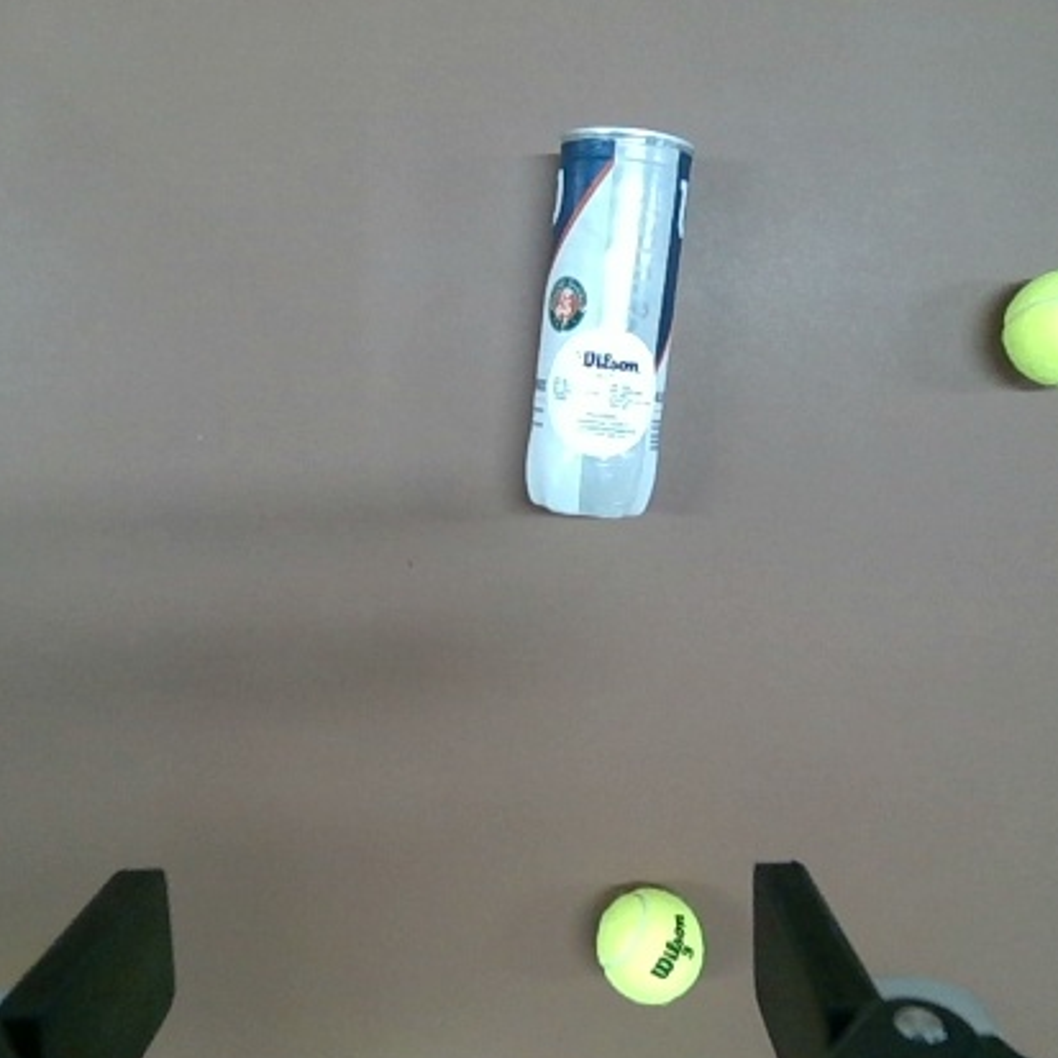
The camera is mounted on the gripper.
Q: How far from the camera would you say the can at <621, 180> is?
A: It's 20.8 in away.
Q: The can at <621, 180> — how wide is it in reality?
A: 2.9 in or so.
